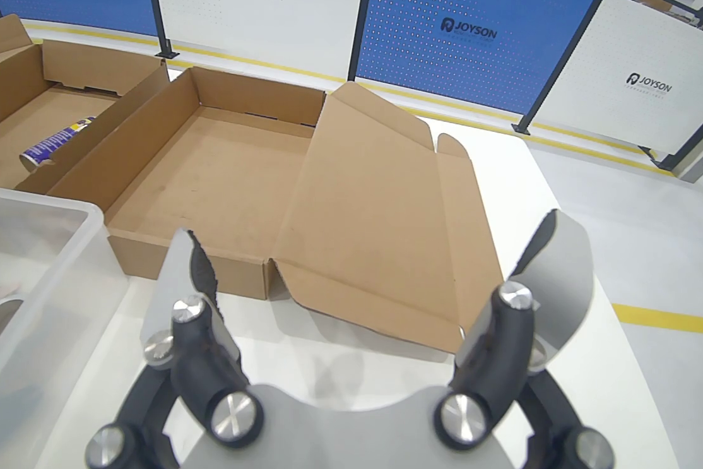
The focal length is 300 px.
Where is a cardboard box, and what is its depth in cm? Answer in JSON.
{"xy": [370, 221], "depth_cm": 33.6}
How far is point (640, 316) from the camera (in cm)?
131.1
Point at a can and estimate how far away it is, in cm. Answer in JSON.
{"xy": [41, 151], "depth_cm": 31.1}
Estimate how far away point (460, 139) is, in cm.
57.1
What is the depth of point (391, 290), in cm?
29.4
